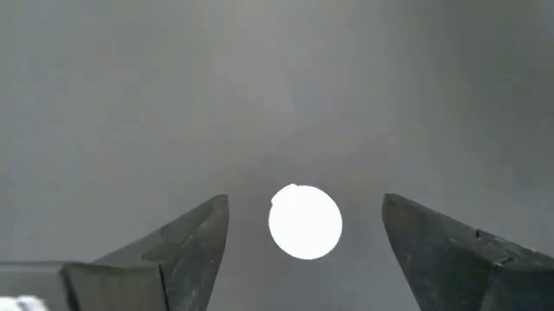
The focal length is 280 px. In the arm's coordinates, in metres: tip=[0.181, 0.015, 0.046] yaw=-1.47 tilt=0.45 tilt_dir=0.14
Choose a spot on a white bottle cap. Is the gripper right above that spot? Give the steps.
White bottle cap: pixel (305, 221)
Going straight down, the gripper lands at: (305, 204)
Gap right in the picture ≈ 0.000 m
Gap up in the picture ≈ -0.006 m
Picture right, in the arm's axes = (cos(yaw), sin(yaw)) = (cos(-1.47), sin(-1.47)) = (0.101, -0.995)
Picture up, in the arm's axes = (-sin(yaw), cos(yaw)) = (0.995, 0.101)
Move = gap right × picture right + gap up × picture up = 0.000 × (0.101, -0.995) + (-0.006) × (0.995, 0.101) = (-0.006, -0.001) m
Target = tip + move = (0.181, 0.015) + (-0.006, -0.001) = (0.175, 0.014) m
Distance to move = √((-0.006)² + (-0.001)²) = 0.006 m
Lined up (within 0.02 m)? 0.006 < 0.02, so yes
